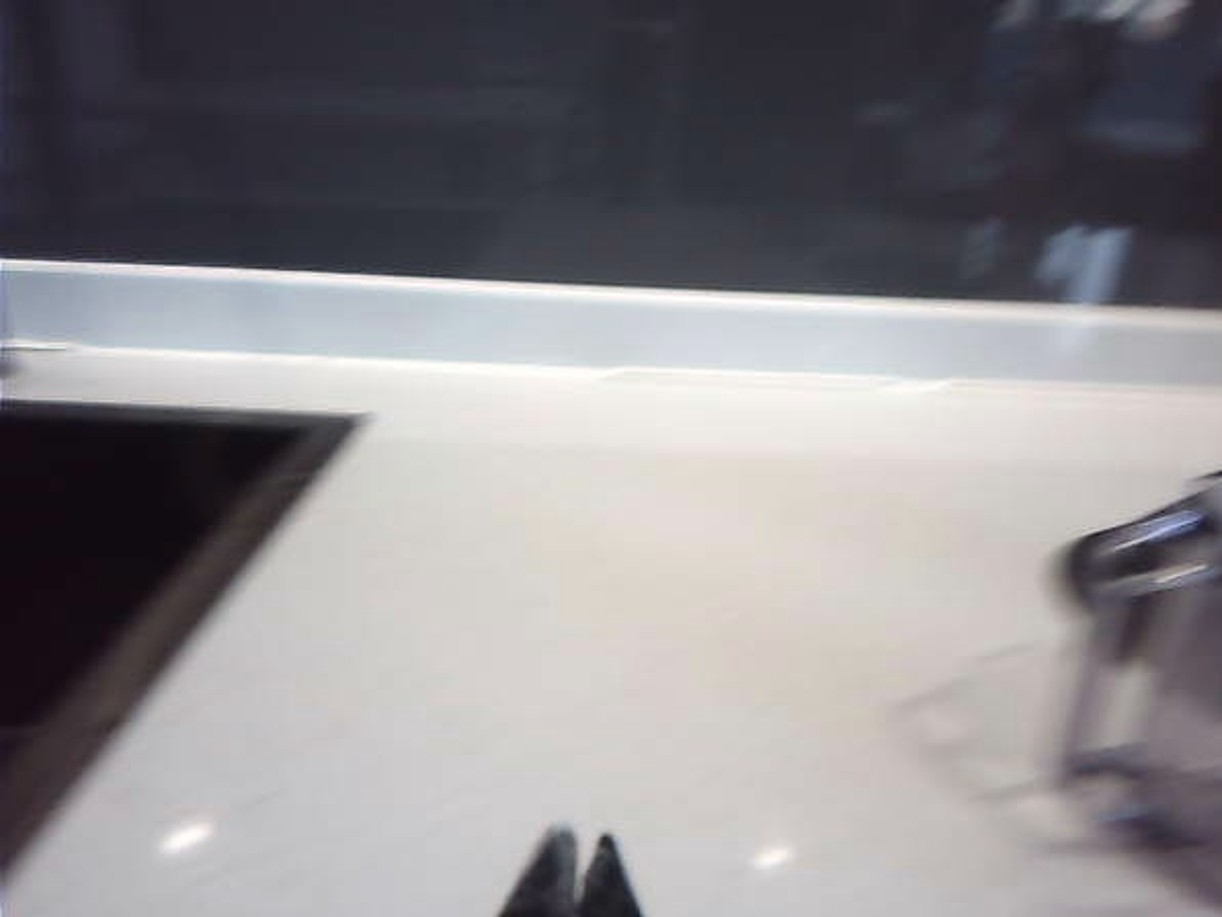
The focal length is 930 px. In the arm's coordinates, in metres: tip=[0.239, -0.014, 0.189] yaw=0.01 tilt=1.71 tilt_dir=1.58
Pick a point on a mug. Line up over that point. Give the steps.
Mug: at (1210, 657)
Where the gripper would land: below the image
Error right in the image ≈ 0.146 m
Error up in the image ≈ 0.134 m
Image right, in the arm's axes = (cos(yaw), sin(yaw)) = (cos(0.01), sin(0.01)) = (1.000, 0.010)
Image up, in the arm's axes = (-sin(yaw), cos(yaw)) = (-0.010, 1.000)
Move = error right * image right + error up * image up = 0.146 * (1.000, 0.010) + 0.134 * (-0.010, 1.000) = (0.145, 0.135) m
Target = tip + move = (0.239, -0.014) + (0.145, 0.135) = (0.384, 0.121) m
Length of the move = sqrt(0.145^2 + 0.135^2) = 0.198 m
Lined up before the move (within 0.02 m)? 0.198 >= 0.02, so no
